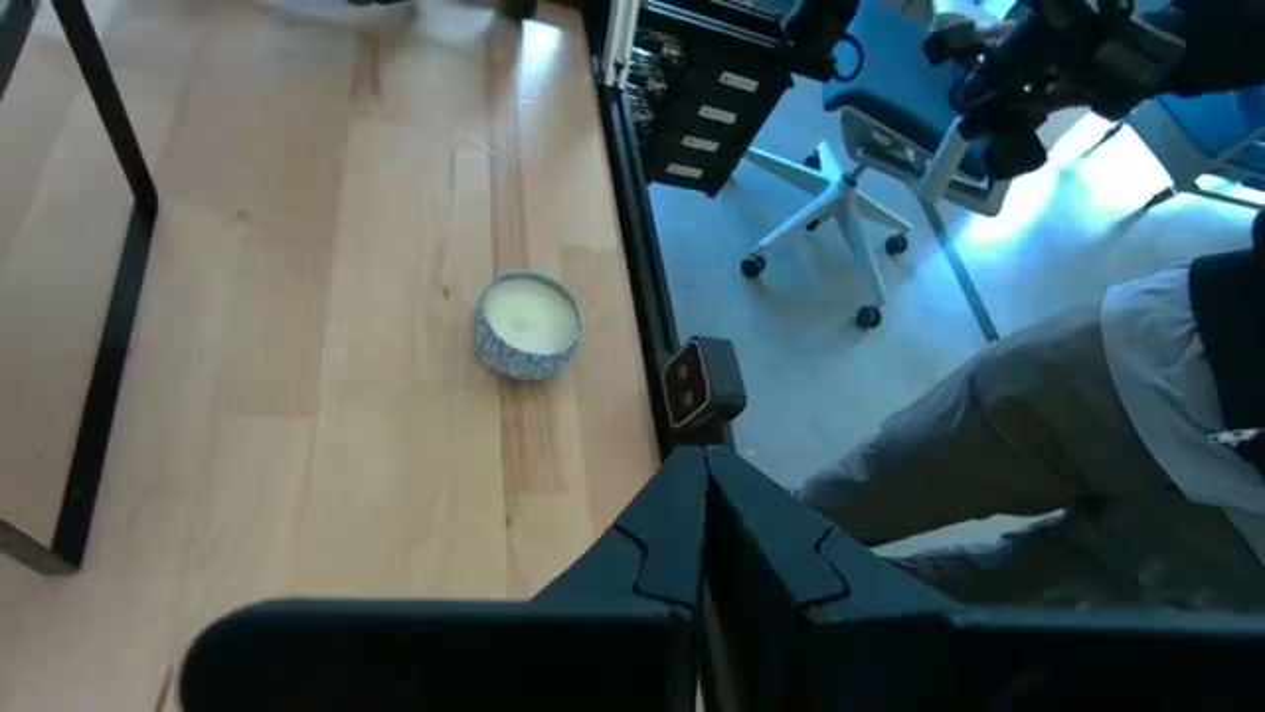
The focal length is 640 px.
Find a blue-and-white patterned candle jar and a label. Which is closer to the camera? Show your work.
Blue-and-white patterned candle jar: at (528, 325), depth: about 36.3 cm
Label: at (732, 80), depth: about 68.9 cm
Depths: 36.3 < 68.9
Closer to the camera: blue-and-white patterned candle jar
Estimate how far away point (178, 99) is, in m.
0.39
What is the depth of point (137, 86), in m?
0.38
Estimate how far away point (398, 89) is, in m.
0.46
